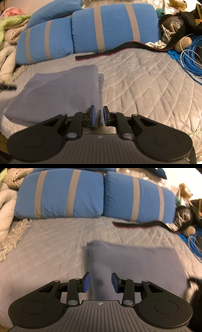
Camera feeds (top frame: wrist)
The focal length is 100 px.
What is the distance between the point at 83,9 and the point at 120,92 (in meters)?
0.632

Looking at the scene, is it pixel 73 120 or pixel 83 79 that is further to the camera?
pixel 83 79

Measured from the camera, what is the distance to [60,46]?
0.584 meters

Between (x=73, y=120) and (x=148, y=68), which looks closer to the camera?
(x=73, y=120)

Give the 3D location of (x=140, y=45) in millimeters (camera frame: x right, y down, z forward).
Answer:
(224, -208, 488)

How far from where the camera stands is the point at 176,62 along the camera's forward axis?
13.70 inches

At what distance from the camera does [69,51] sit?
601 millimetres

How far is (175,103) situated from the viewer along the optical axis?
0.570ft

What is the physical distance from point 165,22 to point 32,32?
96.7 centimetres

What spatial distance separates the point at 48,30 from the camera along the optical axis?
55.7 cm

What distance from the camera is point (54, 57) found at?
0.625 metres

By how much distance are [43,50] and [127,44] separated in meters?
0.584

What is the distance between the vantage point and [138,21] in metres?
0.466

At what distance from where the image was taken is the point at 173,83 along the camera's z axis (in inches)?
9.16

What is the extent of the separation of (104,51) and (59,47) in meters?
0.307

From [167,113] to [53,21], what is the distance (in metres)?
0.830

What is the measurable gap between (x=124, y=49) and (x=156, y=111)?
393mm

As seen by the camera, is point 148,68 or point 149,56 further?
point 149,56

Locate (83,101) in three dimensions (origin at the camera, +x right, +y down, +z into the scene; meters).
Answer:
(-0.032, 0.036, 0.172)

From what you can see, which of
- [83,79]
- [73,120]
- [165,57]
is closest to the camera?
[73,120]

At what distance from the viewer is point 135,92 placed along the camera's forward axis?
0.230 meters

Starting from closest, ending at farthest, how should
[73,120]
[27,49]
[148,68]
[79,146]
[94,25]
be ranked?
[79,146] < [73,120] < [148,68] < [94,25] < [27,49]

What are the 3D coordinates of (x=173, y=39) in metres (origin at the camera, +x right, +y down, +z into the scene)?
(0.414, -0.246, 0.391)
